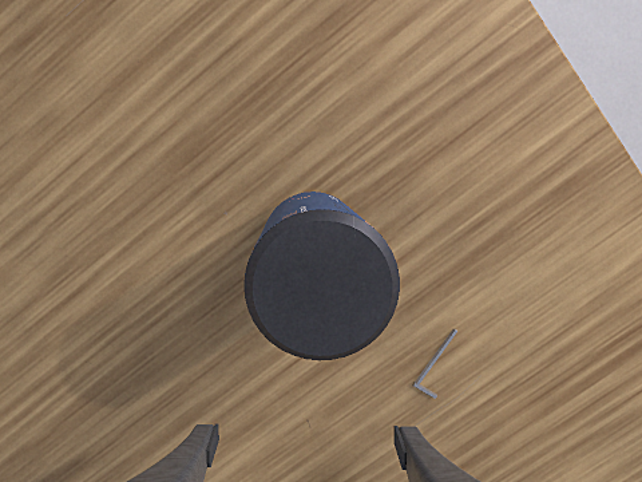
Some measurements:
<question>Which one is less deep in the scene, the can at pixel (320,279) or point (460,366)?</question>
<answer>The can at pixel (320,279)</answer>
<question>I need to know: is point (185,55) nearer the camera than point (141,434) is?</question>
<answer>Yes</answer>
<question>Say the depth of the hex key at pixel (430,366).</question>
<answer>About 32.1 centimetres</answer>
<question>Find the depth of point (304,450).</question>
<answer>About 33.1 centimetres</answer>
